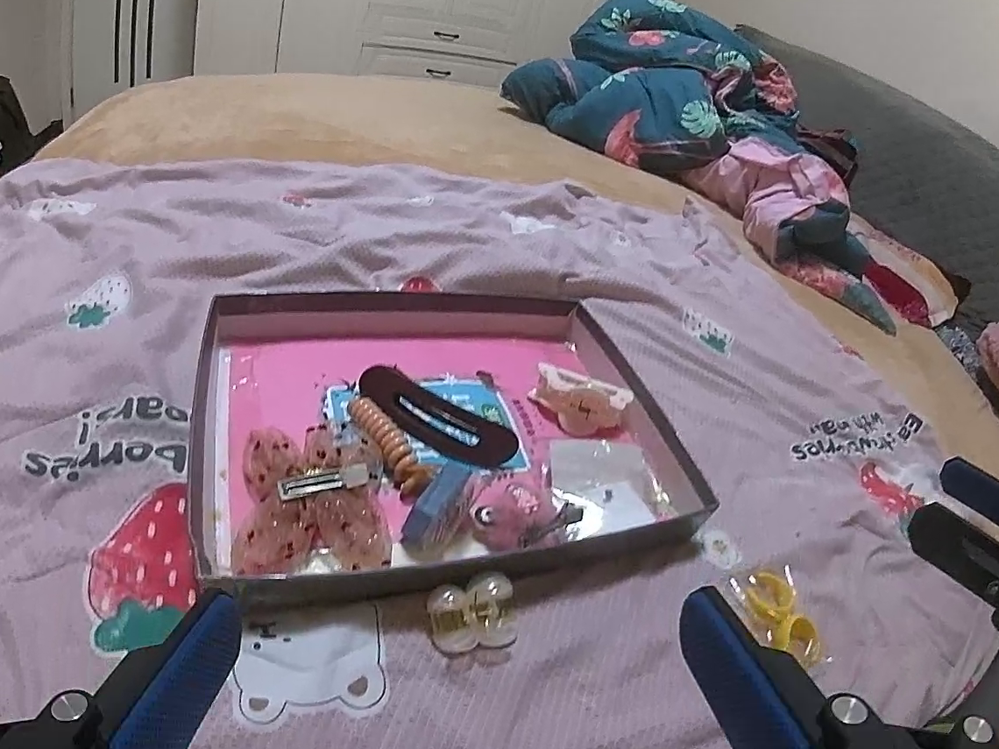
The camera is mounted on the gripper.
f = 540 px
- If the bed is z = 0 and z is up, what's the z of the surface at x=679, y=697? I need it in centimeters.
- 0.0cm
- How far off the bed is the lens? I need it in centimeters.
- 24.5cm
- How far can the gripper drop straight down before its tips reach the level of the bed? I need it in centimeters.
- 12.8cm
